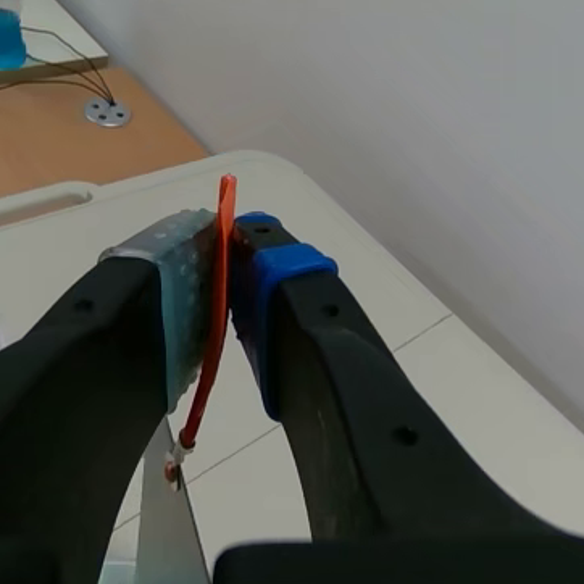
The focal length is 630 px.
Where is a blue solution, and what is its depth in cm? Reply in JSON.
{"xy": [4, 49], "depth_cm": 99.5}
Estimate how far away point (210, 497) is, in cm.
40.1
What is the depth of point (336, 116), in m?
0.800
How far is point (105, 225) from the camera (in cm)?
53.9
